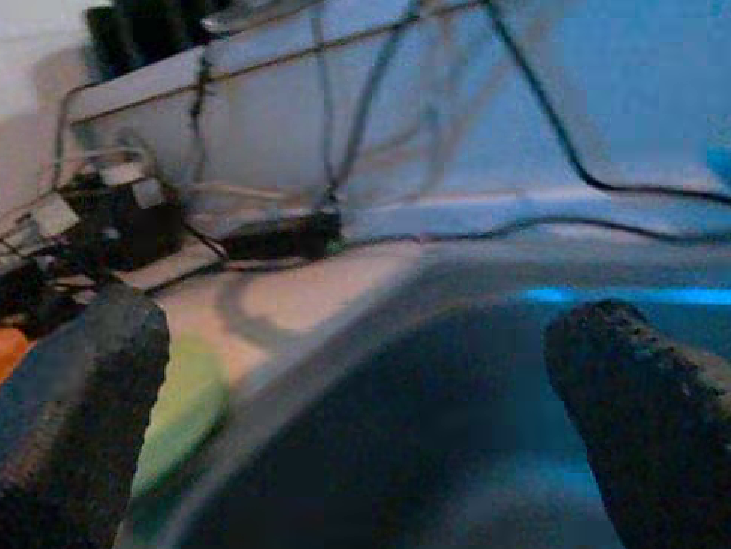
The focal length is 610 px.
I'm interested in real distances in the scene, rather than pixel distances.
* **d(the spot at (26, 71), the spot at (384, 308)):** 719 mm.
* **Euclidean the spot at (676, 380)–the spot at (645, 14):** 394 mm.
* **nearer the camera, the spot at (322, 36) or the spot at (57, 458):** The spot at (57, 458).
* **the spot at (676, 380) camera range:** 75 mm.
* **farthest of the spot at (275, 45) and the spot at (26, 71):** The spot at (26, 71).
